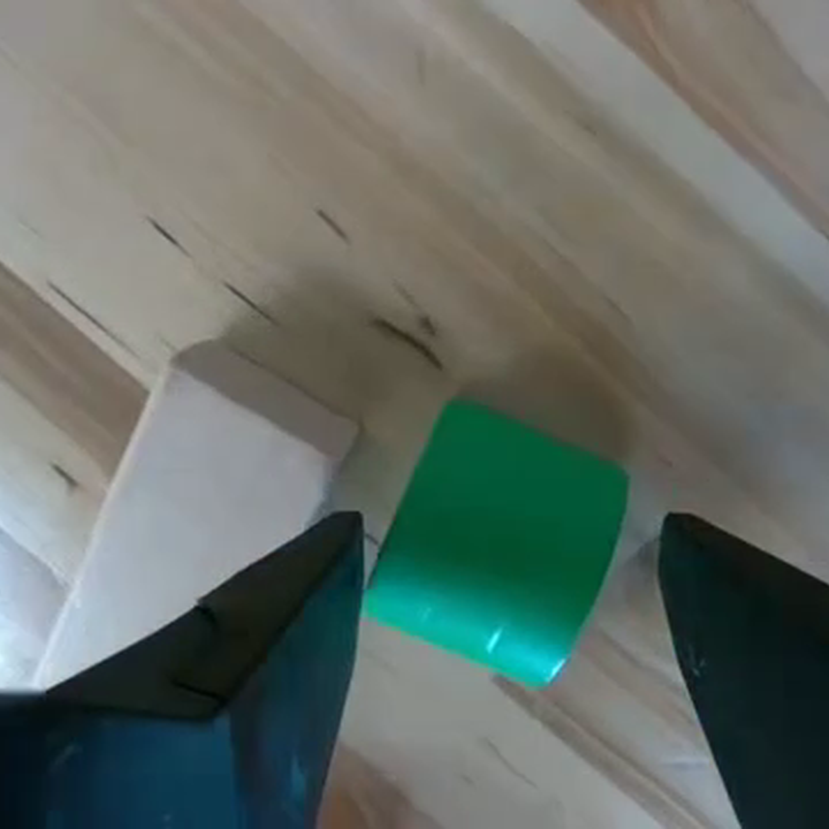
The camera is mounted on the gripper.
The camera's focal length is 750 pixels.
Sweeping a vertical line from the image's left edge toward its right, would it reach the plain wood block at (185, 519) before the green block at (493, 546)?

Yes.

Moving sideways, through which edge could the plain wood block at (185, 519) leave the frame only after the longer trip: right or left?

Right.

